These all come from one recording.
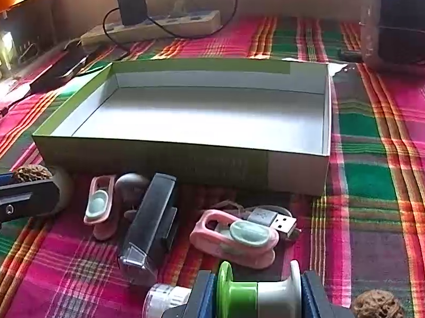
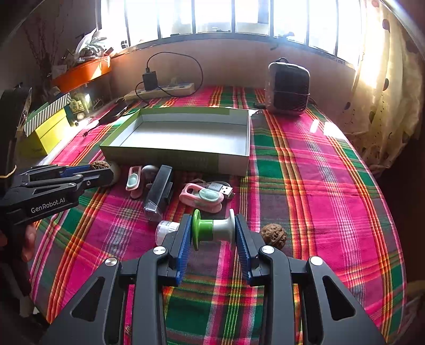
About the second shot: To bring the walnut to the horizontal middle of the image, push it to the right.
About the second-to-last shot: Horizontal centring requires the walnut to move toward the right.
